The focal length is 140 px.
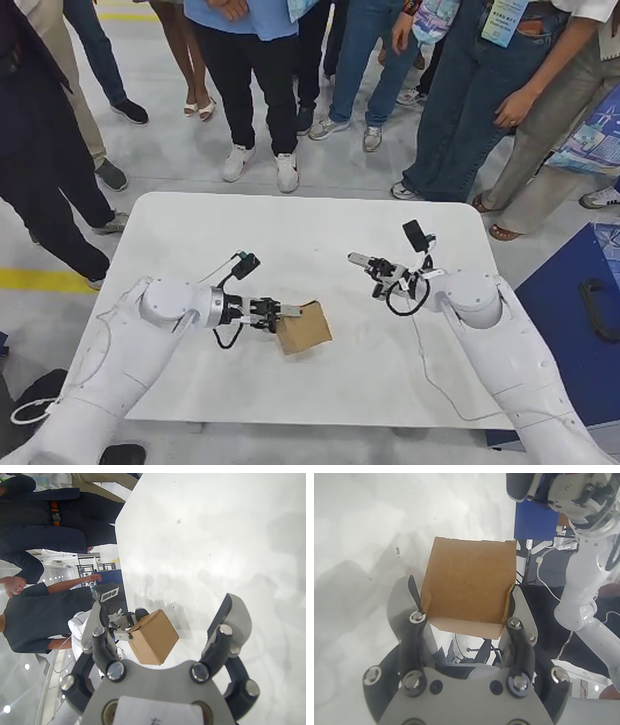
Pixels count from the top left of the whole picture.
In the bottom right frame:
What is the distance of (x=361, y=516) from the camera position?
121mm

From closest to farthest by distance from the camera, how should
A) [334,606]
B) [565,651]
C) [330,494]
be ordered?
[330,494]
[334,606]
[565,651]

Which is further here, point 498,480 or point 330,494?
point 498,480

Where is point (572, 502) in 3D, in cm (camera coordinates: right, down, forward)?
(14.9, -13.5, 17.9)

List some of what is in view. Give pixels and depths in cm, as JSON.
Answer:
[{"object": "carton", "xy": [469, 583], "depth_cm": 12.2}]

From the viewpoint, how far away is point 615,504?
0.184 meters

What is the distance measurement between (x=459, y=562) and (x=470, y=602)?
0.128 feet

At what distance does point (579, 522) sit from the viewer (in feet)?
0.709

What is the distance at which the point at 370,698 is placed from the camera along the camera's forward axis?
0.210ft

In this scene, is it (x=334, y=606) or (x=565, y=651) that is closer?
(x=334, y=606)

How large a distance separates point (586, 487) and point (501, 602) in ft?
0.580

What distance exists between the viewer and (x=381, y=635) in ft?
0.569

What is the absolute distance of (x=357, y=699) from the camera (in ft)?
0.538

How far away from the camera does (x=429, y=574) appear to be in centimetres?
12.5

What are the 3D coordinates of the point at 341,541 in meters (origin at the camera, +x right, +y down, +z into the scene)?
(-0.109, -0.050, 0.115)

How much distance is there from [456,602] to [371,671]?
0.227 ft

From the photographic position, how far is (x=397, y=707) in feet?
0.181

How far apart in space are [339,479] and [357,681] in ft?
0.663
